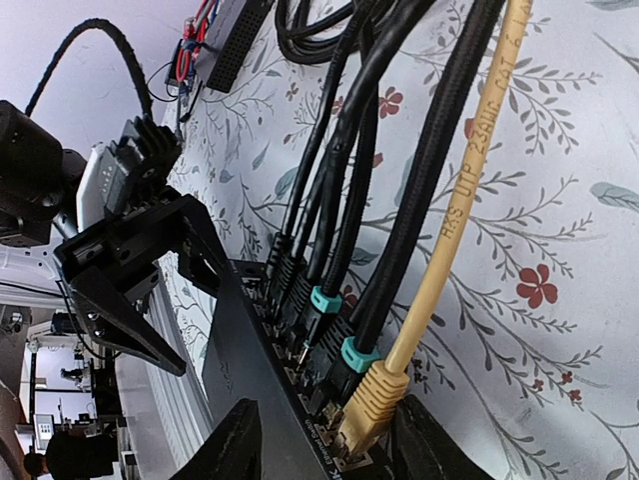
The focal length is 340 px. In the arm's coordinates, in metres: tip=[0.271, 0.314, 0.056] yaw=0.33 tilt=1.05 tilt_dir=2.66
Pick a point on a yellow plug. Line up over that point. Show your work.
Yellow plug: pixel (369, 410)
Going straight down, the gripper lands at: (337, 409)
Offset right in the picture ~ 0.016 m
Offset up in the picture ~ 0.004 m
Picture right, in the arm's axes = (cos(yaw), sin(yaw)) = (cos(0.33), sin(0.33)) = (0.946, 0.324)
Picture up, in the arm's axes = (-sin(yaw), cos(yaw)) = (-0.324, 0.946)
Move = offset right * picture right + offset up * picture up = 0.016 * (0.946, 0.324) + 0.004 * (-0.324, 0.946) = (0.014, 0.009) m
Target = tip + move = (0.271, 0.314) + (0.014, 0.009) = (0.285, 0.323) m
Distance to move = sqrt(0.014**2 + 0.009**2) = 0.017 m
Already lined up (within 0.02 m)? 0.017 < 0.02, so yes
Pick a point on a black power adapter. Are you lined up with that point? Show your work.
Black power adapter: pixel (238, 22)
Going straight down, the gripper lands at: (337, 409)
Offset right in the picture ~ -0.133 m
Offset up in the picture ~ 0.294 m
Picture right, in the arm's axes = (cos(yaw), sin(yaw)) = (cos(0.33), sin(0.33)) = (0.946, 0.324)
Picture up, in the arm's axes = (-sin(yaw), cos(yaw)) = (-0.324, 0.946)
Move = offset right * picture right + offset up * picture up = -0.133 * (0.946, 0.324) + 0.294 * (-0.324, 0.946) = (-0.221, 0.235) m
Target = tip + move = (0.271, 0.314) + (-0.221, 0.235) = (0.050, 0.549) m
Distance to move = sqrt((-0.221)**2 + 0.235**2) = 0.323 m
Lined up (within 0.02 m)? 0.323 >= 0.02, so no
